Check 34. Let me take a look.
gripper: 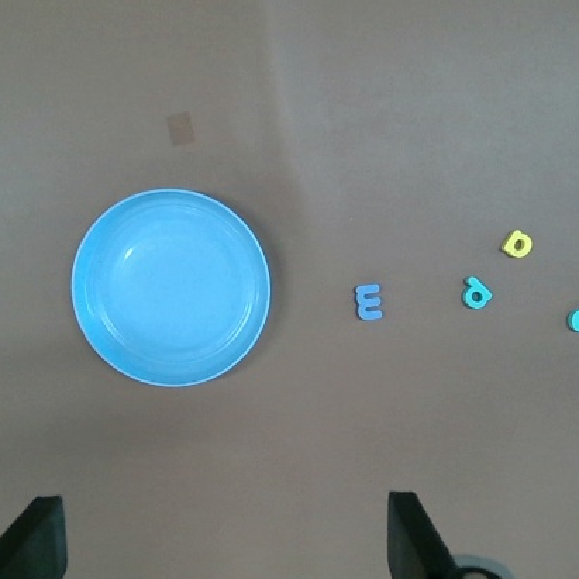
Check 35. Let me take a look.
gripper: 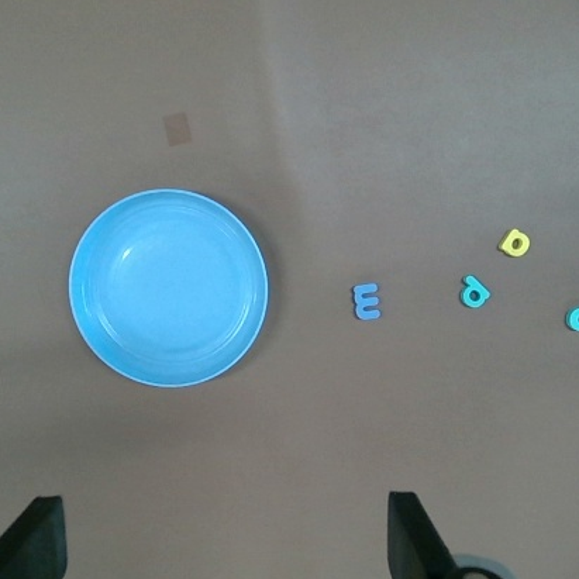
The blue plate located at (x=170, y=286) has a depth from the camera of 0.561 m.
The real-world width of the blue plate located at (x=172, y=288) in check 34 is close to 0.198 m.
